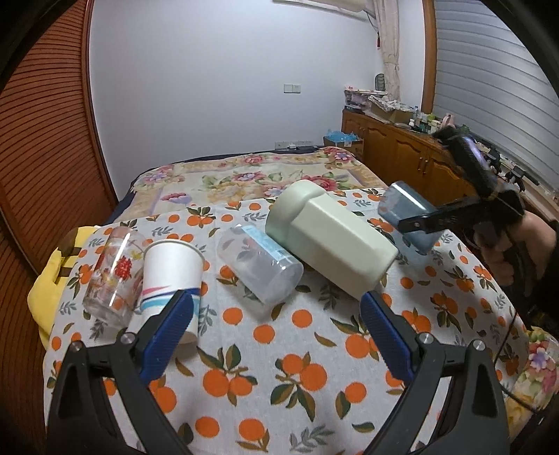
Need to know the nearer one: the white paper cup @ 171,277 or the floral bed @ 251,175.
the white paper cup
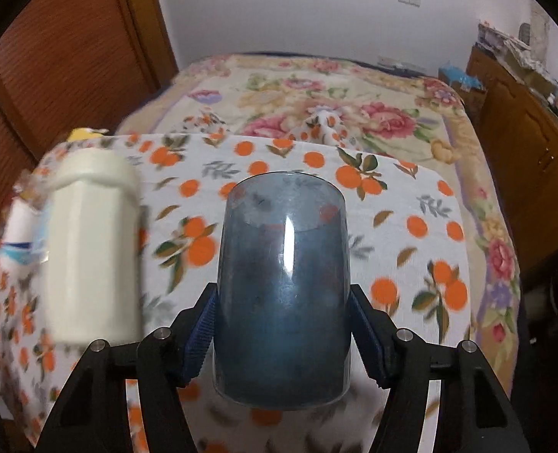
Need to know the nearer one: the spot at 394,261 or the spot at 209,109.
the spot at 394,261
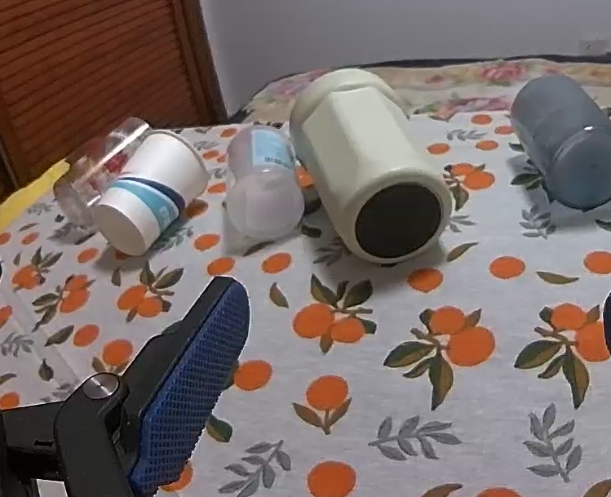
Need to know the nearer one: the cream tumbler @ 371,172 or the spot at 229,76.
the cream tumbler @ 371,172
